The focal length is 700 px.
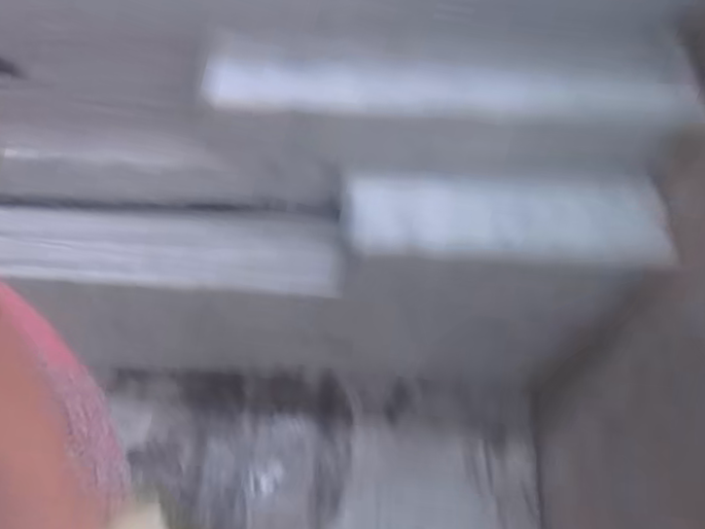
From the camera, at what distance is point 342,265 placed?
2.771 feet

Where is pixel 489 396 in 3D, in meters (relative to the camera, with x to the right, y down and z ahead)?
(0.200, 0.193, 1.020)

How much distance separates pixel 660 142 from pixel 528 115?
0.501ft

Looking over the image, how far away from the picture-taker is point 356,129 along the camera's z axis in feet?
2.59

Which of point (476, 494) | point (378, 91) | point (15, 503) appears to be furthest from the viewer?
point (476, 494)

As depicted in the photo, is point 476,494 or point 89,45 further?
point 476,494

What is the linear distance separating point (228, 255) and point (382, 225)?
8.26 inches

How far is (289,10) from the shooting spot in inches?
28.06

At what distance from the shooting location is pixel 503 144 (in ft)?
2.54

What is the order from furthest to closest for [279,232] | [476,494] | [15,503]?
[476,494]
[279,232]
[15,503]

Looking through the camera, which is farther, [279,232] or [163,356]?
[163,356]

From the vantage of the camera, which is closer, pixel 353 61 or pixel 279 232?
pixel 353 61

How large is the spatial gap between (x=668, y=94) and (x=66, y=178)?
680 mm

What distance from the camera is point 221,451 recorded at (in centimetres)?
107.5

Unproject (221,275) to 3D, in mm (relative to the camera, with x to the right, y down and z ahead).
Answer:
(-161, 13, 859)

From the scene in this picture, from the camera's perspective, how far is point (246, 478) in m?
1.06

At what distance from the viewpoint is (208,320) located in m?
0.92

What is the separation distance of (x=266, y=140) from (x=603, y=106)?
37.0 centimetres

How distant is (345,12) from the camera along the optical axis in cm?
71.1

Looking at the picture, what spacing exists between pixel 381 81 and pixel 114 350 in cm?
58.3

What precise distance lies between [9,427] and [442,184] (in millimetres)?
576

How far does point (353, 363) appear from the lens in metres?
0.99

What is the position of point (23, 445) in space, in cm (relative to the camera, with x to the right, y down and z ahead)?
(-12.9, 7.1, 27.4)
